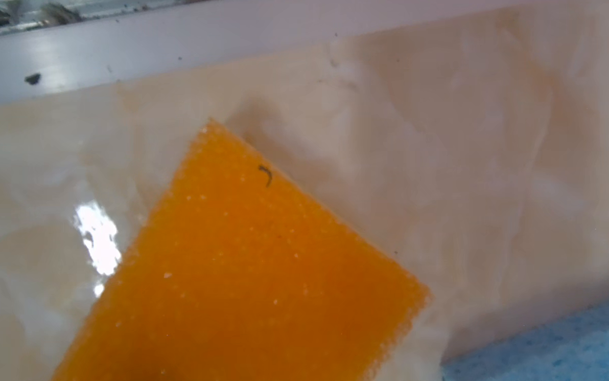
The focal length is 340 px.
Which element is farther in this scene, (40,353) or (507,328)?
(507,328)

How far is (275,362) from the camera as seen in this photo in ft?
0.291

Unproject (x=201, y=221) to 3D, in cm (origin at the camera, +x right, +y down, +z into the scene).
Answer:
(-2.4, 0.7, 8.2)

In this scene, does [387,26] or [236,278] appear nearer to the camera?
[236,278]

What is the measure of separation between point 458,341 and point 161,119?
4.62 inches

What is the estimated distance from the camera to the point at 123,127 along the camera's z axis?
0.095 metres

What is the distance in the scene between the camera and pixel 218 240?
0.270ft

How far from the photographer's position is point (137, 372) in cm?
8.3

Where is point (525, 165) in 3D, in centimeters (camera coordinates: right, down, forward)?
(7.6, -0.8, 11.3)

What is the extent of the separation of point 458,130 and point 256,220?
0.232 ft

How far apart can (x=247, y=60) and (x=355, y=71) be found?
31 millimetres

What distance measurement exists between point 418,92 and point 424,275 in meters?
0.056

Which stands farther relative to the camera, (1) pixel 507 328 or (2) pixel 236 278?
(1) pixel 507 328

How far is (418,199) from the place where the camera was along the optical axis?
10.9cm

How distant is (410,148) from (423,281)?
4.2 cm

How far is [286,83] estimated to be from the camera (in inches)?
3.96

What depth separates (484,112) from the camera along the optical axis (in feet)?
0.359

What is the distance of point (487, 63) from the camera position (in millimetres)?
108

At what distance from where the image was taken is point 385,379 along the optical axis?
11.3 cm

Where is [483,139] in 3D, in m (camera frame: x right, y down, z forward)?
(0.059, -0.015, 0.110)

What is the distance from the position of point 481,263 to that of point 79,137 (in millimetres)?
127
